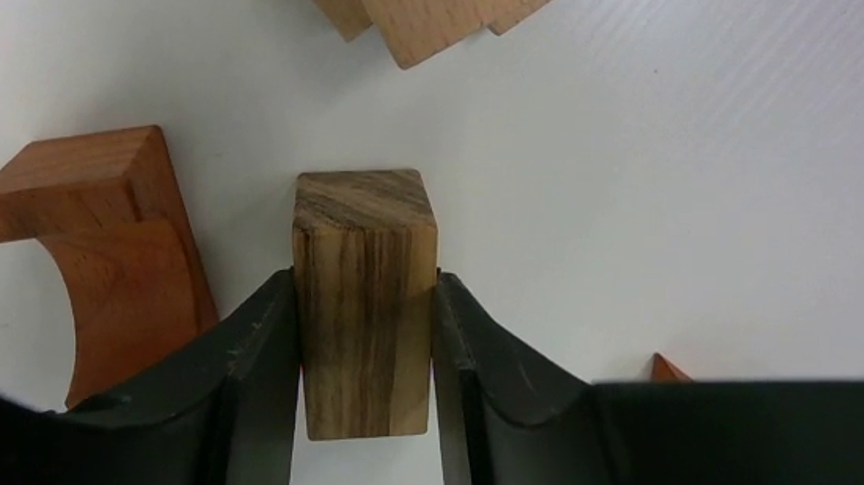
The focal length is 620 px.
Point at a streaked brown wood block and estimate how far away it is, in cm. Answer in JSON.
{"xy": [363, 229], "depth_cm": 12.2}
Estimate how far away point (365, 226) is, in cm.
12.3
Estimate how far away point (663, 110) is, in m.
0.151
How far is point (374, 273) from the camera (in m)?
0.127
